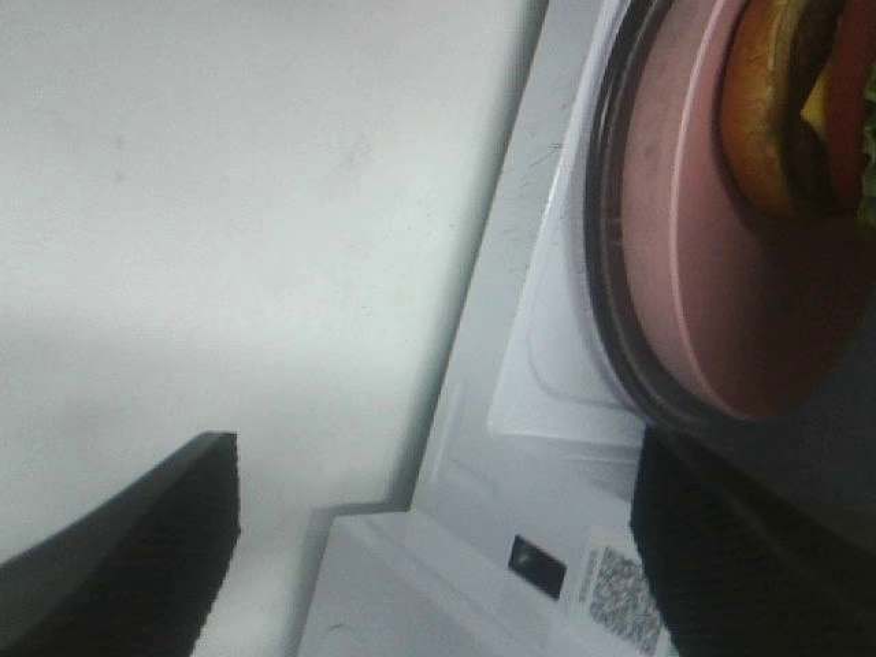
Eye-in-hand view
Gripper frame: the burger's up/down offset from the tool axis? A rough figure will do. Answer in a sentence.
It's 2 inches up.

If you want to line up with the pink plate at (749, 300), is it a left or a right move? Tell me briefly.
Going by the photo, right.

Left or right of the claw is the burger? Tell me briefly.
From what I can see, right.

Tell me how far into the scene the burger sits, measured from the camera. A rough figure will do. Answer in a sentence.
The depth is 10 inches.

